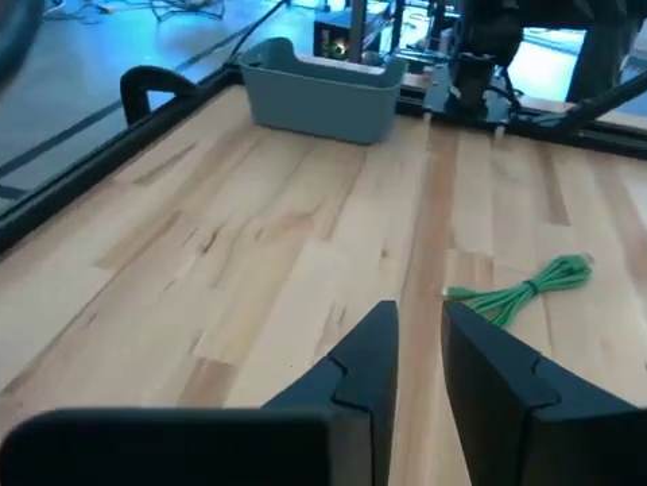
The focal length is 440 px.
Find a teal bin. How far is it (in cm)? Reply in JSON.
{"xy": [320, 100], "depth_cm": 55.3}
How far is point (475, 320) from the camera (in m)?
0.093
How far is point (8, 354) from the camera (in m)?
0.293
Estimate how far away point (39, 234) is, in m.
0.385
